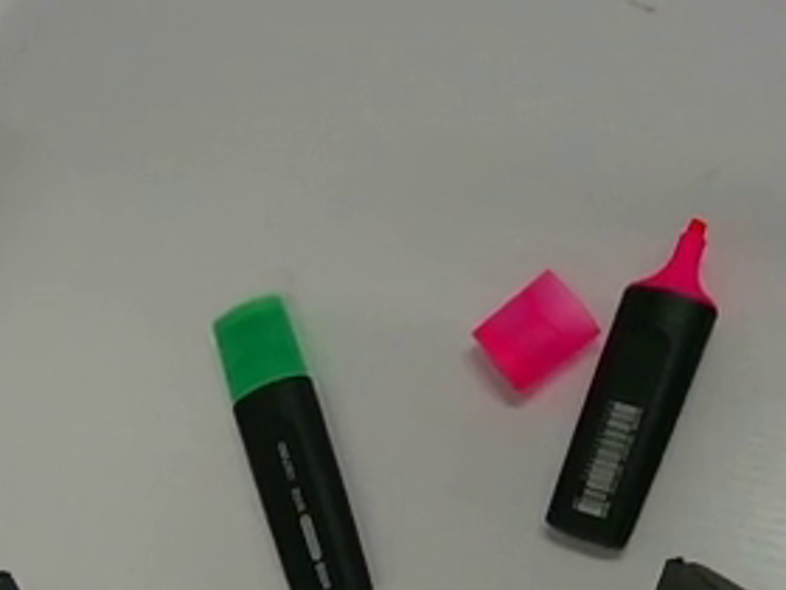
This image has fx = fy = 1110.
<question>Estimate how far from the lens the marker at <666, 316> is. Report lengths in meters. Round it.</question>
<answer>0.31 meters</answer>
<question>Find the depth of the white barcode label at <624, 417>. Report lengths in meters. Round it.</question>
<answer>0.30 meters</answer>
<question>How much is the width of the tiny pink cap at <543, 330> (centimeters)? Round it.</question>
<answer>3 centimeters</answer>
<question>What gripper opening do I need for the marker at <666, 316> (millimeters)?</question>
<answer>25 millimeters</answer>
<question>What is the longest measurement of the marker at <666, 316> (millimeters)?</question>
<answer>100 millimeters</answer>
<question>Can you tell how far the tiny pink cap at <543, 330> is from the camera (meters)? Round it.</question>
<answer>0.32 meters</answer>
